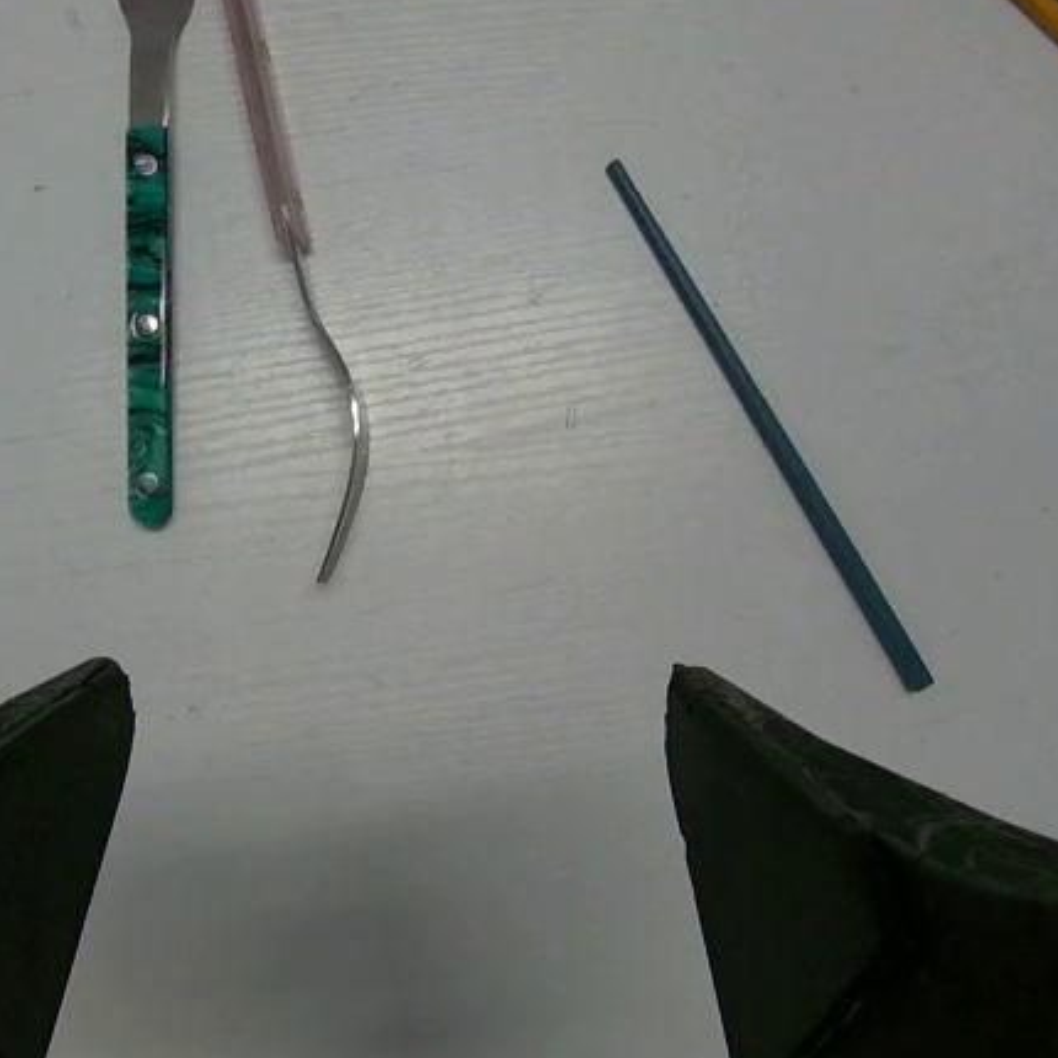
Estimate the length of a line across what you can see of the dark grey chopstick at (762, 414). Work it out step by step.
Physical span: about 18.8 cm
Edges: (615, 160), (922, 690)
Span in the image = sqrt((922 - 615)^2 + (690 - 160)^2) = 612 px
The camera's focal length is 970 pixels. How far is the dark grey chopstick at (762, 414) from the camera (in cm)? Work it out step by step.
Distance = focal length * physical span / span in the image = 970 * 18.8 / 612 = 29.8 cm
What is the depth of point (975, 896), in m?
0.063
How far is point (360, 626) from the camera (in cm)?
28.9
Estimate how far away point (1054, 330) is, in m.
0.302
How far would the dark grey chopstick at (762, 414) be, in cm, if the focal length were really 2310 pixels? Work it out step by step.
Distance = focal length * physical span / span in the image = 2310 * 18.8 / 612 = 71.0 cm
